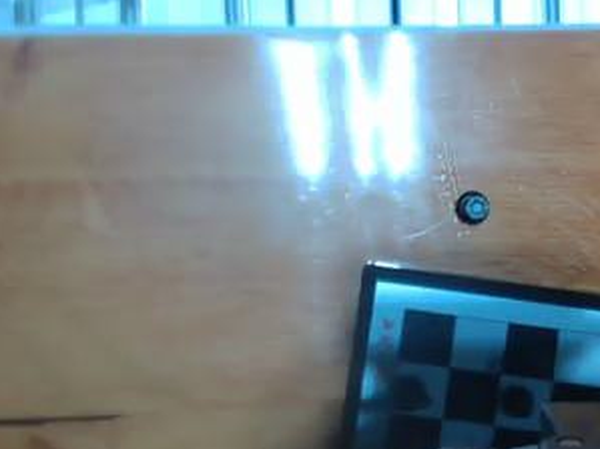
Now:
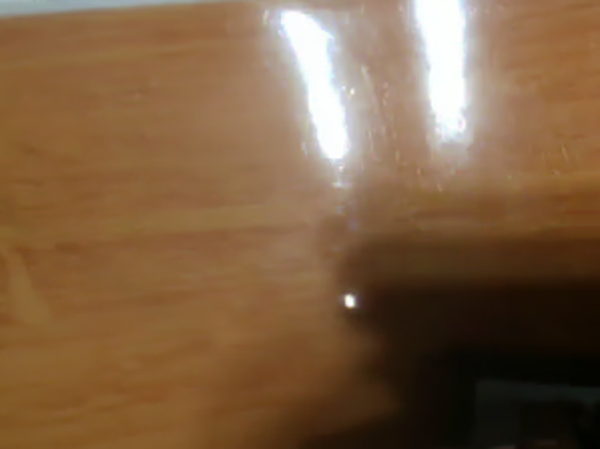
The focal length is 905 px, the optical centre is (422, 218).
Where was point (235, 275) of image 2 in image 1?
[229, 208]
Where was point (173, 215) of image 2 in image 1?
[192, 167]
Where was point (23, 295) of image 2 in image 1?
[92, 212]
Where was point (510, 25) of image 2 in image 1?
[415, 60]
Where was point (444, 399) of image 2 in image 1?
[358, 297]
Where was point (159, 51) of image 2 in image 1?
[190, 62]
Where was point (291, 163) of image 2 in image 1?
[270, 139]
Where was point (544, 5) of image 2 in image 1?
[437, 49]
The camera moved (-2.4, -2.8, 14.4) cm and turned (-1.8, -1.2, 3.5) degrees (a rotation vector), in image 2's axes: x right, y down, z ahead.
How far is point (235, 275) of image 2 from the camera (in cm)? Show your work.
Match in image 1: (229, 208)
Lens distortion: small
Without the rotation = (229, 208) rotated by (1.8, 1.2, -3.5) degrees = (247, 191)
Shift in y = 191 - 275 = -84 px
Pixels from centre = 191 - 218 = -27 px
Depth = (focal length * move down - pixels from centre * move ahead) / shift = (905 * (-2.8) - (-27) * 14.4) / (-84) = (-2534 - (-388.8)) / (-84) = -2145.2 / (-84) = 25.5 cm
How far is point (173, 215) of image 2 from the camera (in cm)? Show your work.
Match in image 1: (192, 167)
Lens distortion: small
Without the rotation = (192, 167) rotated by (1.8, 1.2, -3.5) degrees = (208, 152)
Shift in y = 152 - 215 = -63 px
Pixels from centre = 152 - 218 = -66 px
Depth = (focal length * move down - pixels from centre * move ahead) / shift = (905 * (-2.8) - (-66) * 14.4) / (-63) = (-2534 - (-950.4)) / (-63) = -1583.6 / (-63) = 25.1 cm
